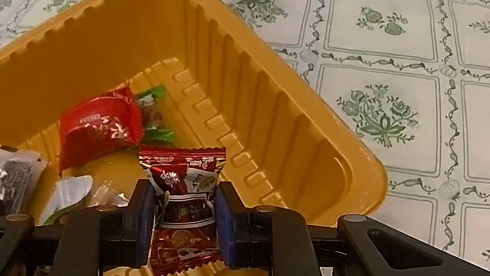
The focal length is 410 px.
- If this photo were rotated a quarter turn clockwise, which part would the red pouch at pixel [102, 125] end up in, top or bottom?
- top
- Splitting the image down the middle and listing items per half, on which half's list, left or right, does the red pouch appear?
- left
